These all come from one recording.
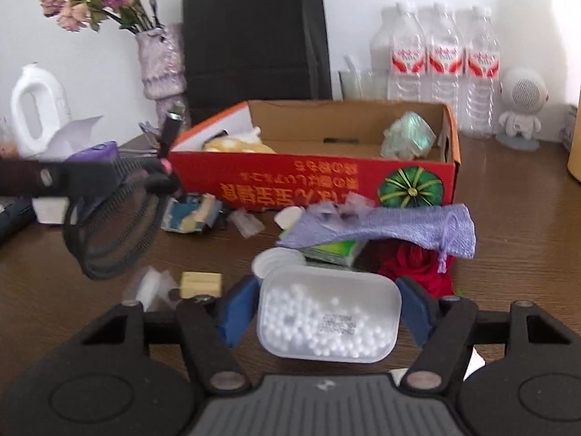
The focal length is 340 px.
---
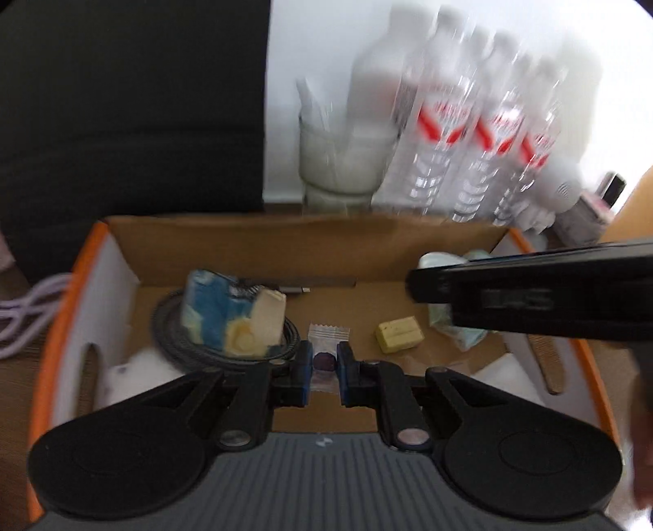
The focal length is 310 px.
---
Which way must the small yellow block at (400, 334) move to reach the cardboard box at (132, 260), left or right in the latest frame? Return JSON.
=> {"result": "left"}
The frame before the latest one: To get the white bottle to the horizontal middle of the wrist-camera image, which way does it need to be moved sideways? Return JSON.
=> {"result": "left"}
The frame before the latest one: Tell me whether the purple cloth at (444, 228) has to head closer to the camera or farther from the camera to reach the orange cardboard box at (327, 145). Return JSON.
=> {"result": "farther"}
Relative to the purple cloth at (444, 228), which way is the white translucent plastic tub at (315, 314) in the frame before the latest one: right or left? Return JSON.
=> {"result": "left"}
